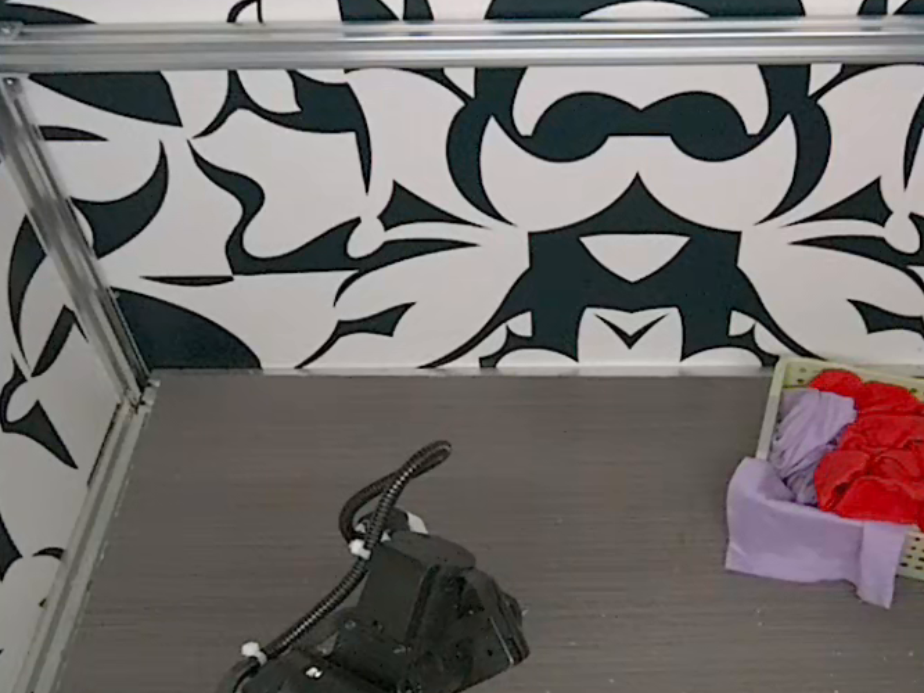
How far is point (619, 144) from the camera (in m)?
1.051
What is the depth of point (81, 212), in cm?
111.6
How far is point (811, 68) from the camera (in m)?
0.996
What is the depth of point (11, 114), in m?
0.992
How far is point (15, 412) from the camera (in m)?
1.052
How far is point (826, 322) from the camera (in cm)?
123.3
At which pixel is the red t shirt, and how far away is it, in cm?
(906, 460), 102.4 cm
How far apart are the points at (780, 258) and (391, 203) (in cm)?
42.9
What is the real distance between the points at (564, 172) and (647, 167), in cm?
8.6
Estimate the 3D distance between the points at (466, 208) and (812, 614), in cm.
55.3
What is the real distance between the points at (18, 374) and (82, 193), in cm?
19.9
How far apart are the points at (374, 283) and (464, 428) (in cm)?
19.9
